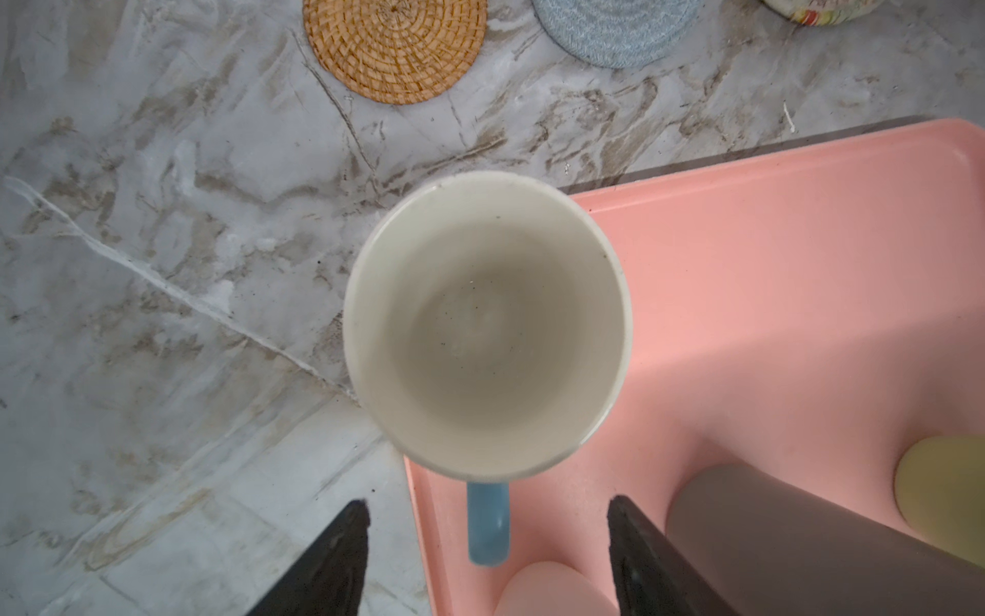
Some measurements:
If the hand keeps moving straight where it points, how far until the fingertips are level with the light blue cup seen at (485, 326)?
Around 0.113 metres.
